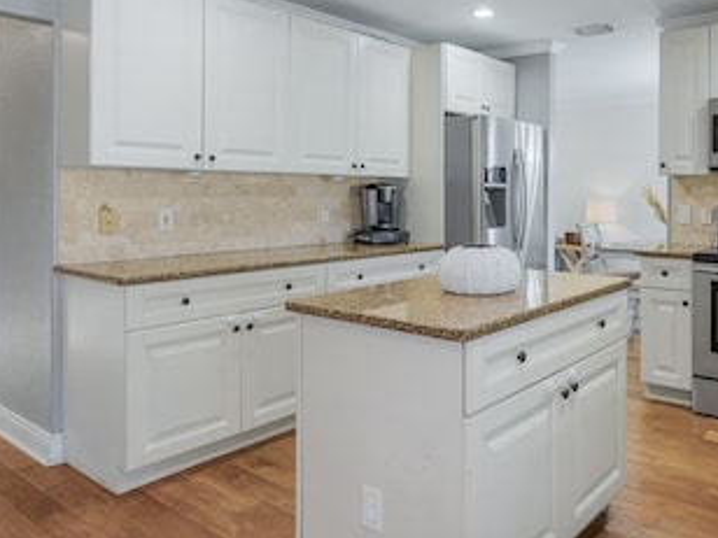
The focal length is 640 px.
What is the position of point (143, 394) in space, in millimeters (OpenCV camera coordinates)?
(-868, 494, 2898)

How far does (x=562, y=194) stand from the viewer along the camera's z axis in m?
8.33

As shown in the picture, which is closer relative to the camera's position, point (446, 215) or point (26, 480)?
point (26, 480)

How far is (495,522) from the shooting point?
1.78 metres

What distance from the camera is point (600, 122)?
7.86m

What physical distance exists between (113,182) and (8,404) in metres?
1.25

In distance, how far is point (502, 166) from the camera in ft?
14.2

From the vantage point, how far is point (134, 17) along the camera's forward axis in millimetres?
2962

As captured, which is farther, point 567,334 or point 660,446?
point 660,446

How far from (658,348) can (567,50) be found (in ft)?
8.76

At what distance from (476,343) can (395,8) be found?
115 inches

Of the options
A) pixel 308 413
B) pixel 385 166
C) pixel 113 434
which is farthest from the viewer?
pixel 385 166

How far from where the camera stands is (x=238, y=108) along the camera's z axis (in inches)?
135

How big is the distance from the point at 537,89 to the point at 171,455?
3.58m

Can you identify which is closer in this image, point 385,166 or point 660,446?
point 660,446

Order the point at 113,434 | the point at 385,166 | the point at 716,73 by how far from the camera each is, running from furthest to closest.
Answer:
the point at 385,166, the point at 716,73, the point at 113,434

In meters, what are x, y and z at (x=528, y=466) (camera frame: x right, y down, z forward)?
(0.50, 0.56, 1.90)

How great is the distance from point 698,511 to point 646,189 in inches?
217

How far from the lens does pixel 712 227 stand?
3.83 m

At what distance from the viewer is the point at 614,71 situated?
595 centimetres

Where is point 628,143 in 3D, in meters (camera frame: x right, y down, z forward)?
(3.41, -1.59, 7.61)

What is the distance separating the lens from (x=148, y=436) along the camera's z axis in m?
2.94

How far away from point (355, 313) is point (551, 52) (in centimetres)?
369
